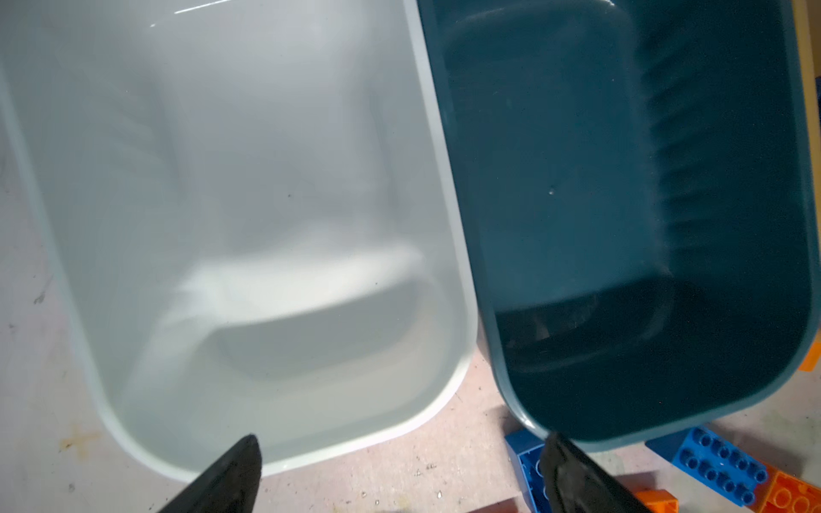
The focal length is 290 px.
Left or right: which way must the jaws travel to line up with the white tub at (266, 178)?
left
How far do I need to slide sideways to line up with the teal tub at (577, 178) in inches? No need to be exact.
5 to the right
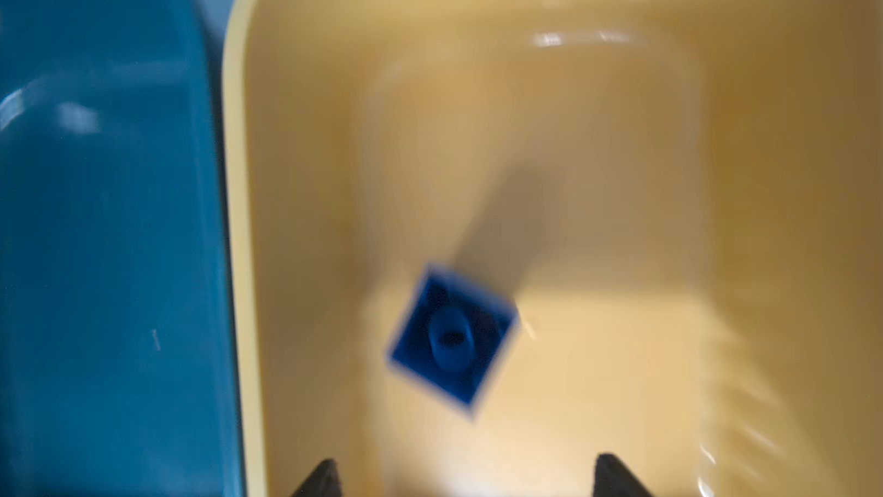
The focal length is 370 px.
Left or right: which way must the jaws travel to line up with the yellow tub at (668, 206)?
right
